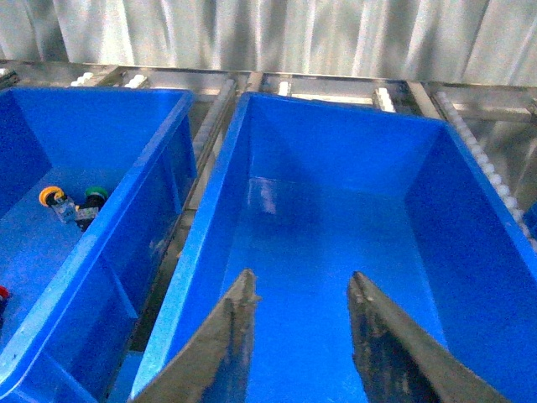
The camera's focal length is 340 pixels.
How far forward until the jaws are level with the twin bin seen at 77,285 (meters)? 0.130 m
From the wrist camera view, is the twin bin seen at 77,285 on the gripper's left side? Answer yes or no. yes
